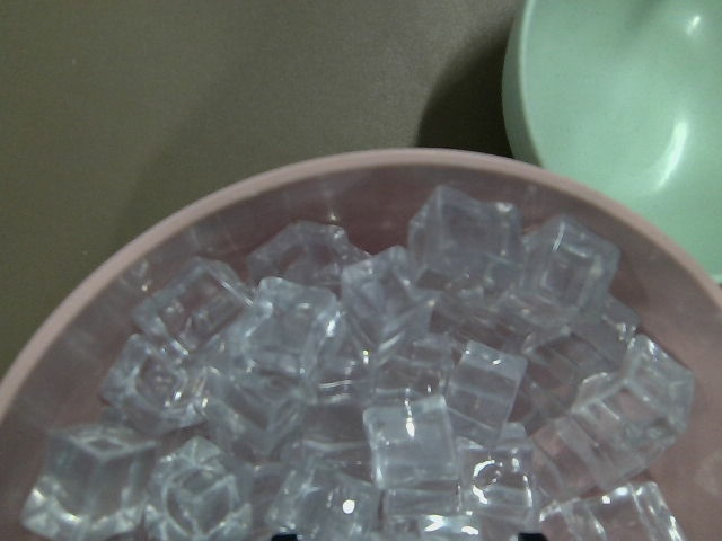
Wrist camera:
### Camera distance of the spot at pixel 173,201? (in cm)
19.9 centimetres

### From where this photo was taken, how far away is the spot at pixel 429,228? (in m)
0.135 metres

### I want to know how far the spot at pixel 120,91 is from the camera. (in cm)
19.4 centimetres

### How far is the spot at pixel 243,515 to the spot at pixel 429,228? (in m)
0.097 metres

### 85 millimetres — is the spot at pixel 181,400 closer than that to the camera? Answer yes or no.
no

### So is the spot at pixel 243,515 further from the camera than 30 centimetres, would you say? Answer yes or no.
no

